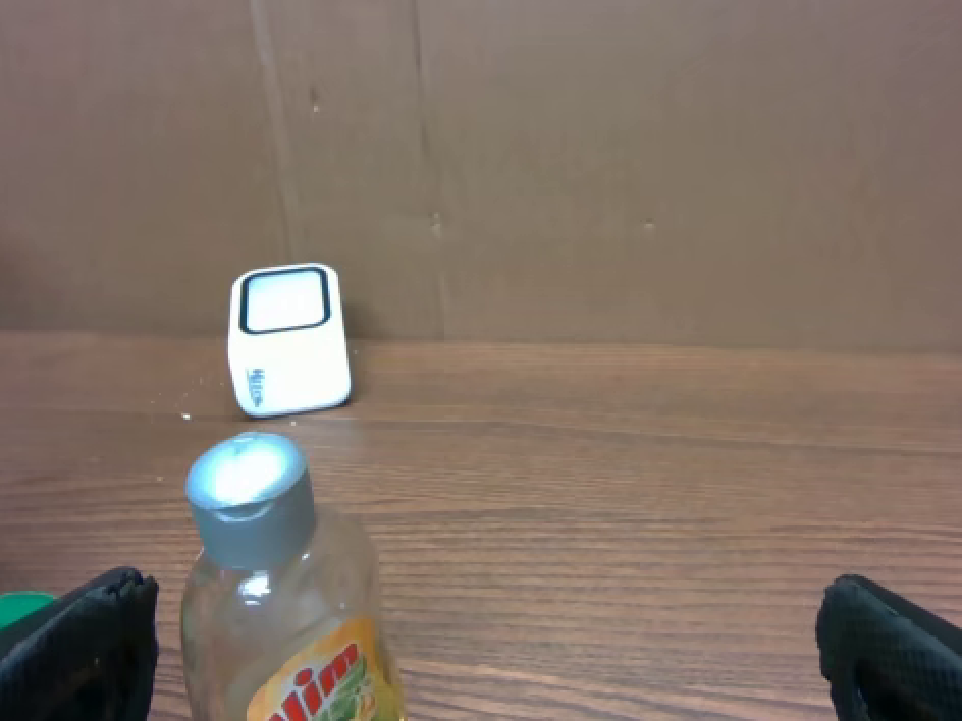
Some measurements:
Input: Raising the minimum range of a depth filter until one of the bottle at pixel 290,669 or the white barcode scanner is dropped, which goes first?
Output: the bottle
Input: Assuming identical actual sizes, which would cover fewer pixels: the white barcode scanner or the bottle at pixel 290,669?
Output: the white barcode scanner
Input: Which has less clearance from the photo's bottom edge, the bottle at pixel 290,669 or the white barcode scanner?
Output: the bottle
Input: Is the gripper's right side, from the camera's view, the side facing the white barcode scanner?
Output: no
